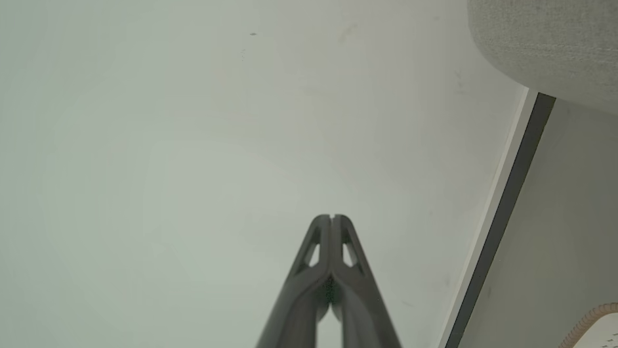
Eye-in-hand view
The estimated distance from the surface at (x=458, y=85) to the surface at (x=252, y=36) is three hundred eighty-nine millimetres.
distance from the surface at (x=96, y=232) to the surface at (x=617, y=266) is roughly one thousand seven millimetres
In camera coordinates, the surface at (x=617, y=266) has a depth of four hundred forty-four millimetres.
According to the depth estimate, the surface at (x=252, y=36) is five hundred eighty-six millimetres from the camera.
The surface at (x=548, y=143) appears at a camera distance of six hundred twenty-three millimetres.
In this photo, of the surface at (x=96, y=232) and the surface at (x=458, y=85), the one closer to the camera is the surface at (x=458, y=85).
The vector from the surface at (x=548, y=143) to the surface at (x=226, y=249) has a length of seven hundred forty-one millimetres.
